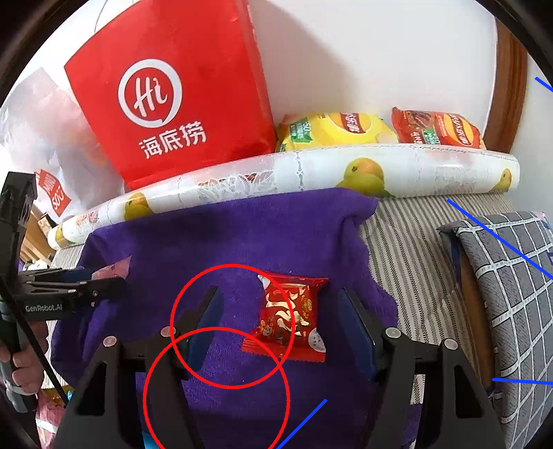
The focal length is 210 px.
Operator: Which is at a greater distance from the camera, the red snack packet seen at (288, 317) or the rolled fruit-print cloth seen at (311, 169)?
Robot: The rolled fruit-print cloth is the more distant one.
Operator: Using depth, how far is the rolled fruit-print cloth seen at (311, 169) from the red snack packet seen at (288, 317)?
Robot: That's roughly 127 millimetres.
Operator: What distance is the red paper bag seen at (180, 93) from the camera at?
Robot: Looks like 161 millimetres.
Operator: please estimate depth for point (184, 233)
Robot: Roughly 211 millimetres from the viewpoint.
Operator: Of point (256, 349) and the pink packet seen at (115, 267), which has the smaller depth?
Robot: Point (256, 349).
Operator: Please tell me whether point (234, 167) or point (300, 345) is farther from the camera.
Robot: It's point (234, 167).
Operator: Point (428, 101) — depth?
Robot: 247 millimetres.
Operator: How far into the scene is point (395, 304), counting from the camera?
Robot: 119 millimetres or so.
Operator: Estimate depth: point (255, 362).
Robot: Approximately 133 millimetres.
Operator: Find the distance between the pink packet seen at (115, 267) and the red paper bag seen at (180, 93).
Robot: approx 186 millimetres
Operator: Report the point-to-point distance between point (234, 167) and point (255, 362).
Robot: Somewhere around 170 millimetres.
